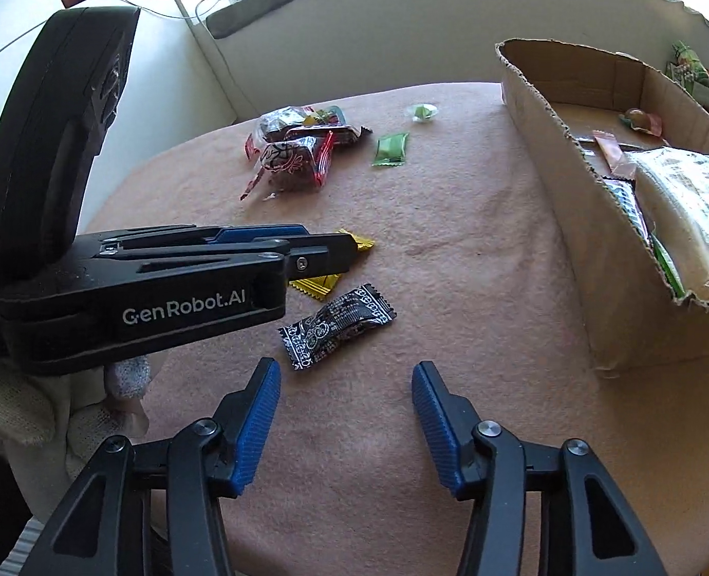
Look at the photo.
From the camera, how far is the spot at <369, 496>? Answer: Maybe 4.0 inches.
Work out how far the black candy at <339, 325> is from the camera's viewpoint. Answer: Maybe 5.6 inches.
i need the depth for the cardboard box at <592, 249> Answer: Approximately 3.8 inches.
